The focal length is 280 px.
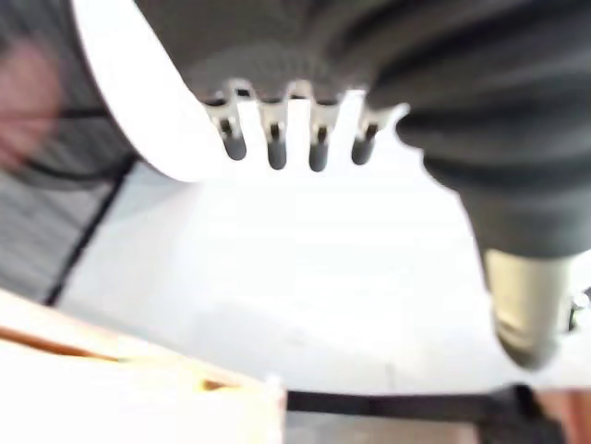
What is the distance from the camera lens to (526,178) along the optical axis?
0.272 feet

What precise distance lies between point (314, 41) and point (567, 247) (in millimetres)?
112

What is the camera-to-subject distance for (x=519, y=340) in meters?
0.176

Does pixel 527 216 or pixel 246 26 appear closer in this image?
pixel 246 26

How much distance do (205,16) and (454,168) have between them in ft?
0.256

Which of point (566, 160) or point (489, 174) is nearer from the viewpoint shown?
point (566, 160)

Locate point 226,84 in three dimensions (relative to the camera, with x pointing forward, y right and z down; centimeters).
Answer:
(9.2, -2.5, -4.8)

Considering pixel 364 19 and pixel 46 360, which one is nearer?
pixel 364 19

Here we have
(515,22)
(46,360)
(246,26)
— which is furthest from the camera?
(46,360)

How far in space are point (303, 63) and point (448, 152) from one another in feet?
0.161

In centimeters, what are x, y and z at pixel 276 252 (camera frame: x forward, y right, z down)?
(64.5, -6.2, 4.9)

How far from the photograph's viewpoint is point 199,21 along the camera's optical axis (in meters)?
0.068

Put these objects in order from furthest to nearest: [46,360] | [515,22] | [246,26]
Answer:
[46,360], [246,26], [515,22]

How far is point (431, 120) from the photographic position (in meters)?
0.078

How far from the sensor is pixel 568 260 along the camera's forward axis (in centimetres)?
10.8

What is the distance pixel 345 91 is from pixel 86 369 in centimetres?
20.9

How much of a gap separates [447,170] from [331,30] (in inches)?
2.04

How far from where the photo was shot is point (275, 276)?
61.8 cm

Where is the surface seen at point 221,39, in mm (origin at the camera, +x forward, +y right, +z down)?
(73, -21, -50)

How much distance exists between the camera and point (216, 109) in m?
0.108

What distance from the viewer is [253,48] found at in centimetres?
7.4

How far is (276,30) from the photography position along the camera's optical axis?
0.067 metres
